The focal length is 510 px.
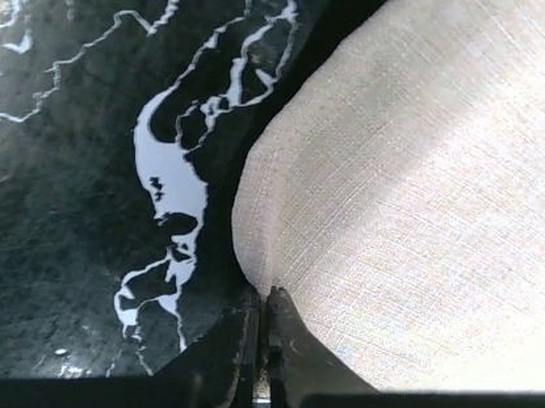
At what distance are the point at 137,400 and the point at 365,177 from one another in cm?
11.5

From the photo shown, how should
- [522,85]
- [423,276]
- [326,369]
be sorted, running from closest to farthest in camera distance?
[326,369] < [522,85] < [423,276]

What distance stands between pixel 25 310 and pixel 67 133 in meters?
0.052

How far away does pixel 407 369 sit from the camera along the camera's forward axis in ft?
0.573

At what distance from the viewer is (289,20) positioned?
122 millimetres

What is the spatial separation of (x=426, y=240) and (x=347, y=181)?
0.109 ft

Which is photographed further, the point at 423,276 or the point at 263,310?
the point at 423,276

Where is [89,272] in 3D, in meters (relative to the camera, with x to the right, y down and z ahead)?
(-0.049, 0.018, 0.137)

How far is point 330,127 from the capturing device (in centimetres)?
13.3

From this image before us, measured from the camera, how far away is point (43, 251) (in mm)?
132

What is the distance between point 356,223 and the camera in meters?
0.146

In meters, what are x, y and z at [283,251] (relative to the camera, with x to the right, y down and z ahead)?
(0.003, 0.014, 0.146)

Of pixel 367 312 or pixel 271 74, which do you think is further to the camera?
pixel 367 312

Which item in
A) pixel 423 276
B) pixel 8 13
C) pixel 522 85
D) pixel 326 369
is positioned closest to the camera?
pixel 326 369

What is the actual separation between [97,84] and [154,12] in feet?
0.068

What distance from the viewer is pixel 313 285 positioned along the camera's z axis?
15.2cm

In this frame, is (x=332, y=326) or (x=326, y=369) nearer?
(x=326, y=369)

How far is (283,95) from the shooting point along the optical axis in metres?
0.129

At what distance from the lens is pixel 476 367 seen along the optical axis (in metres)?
0.181

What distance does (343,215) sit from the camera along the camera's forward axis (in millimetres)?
144

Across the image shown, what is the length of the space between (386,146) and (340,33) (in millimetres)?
32

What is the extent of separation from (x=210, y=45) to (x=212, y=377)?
2.98 inches

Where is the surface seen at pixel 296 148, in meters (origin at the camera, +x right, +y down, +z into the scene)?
(0.006, -0.014, 0.134)
